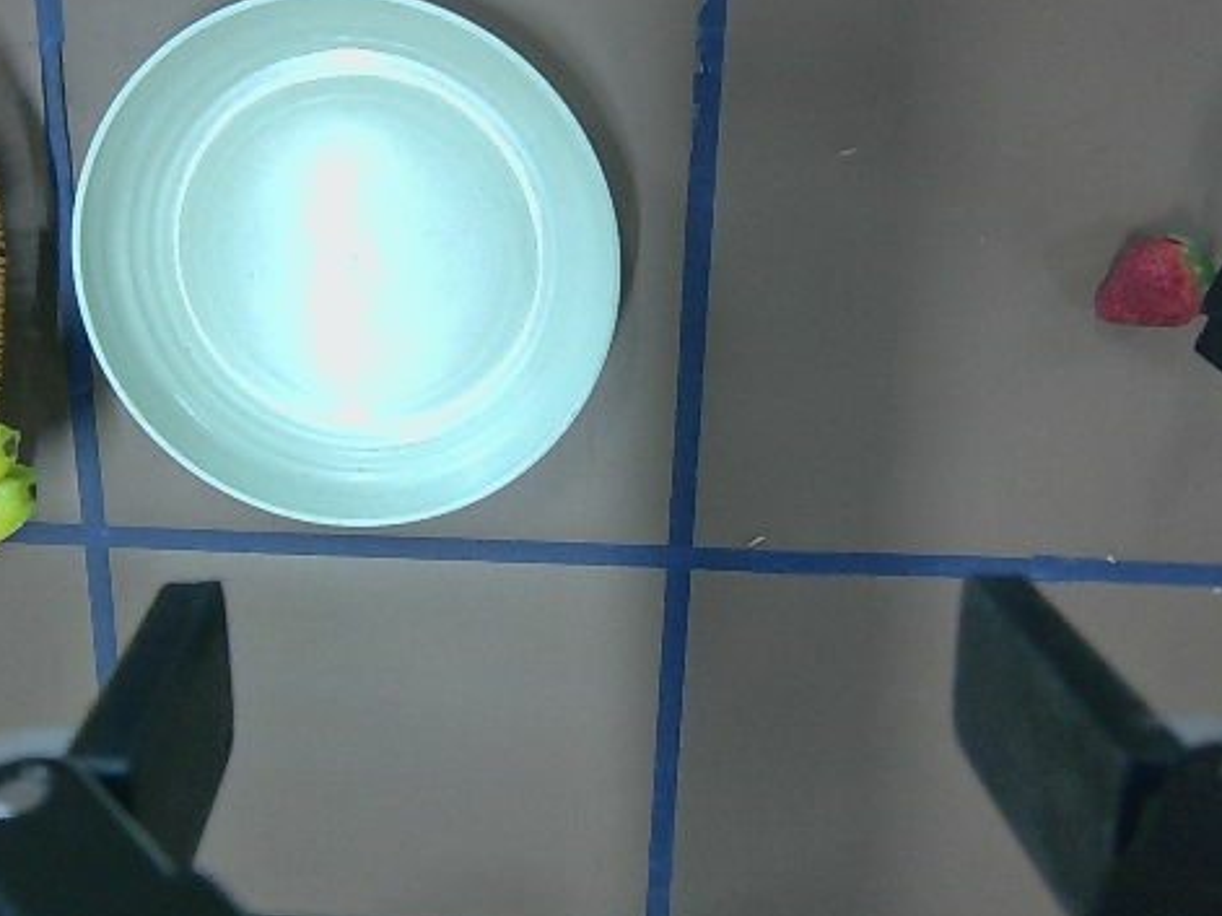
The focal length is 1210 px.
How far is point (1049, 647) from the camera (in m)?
0.123
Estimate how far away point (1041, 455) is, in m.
0.463
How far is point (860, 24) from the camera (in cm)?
42.3
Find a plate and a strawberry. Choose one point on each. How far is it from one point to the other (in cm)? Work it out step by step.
Plate: pixel (346, 245), depth ~ 45.0 cm
Strawberry: pixel (1161, 273), depth ~ 41.7 cm
Gap across the image ~ 28.5 cm
Depth gap = 45.0 - 41.7 = 3.3 cm
Distance = sqrt(gap across the image**2 + depth gap**2) = sqrt(28.5**2 + 3.3**2) = 28.7 cm
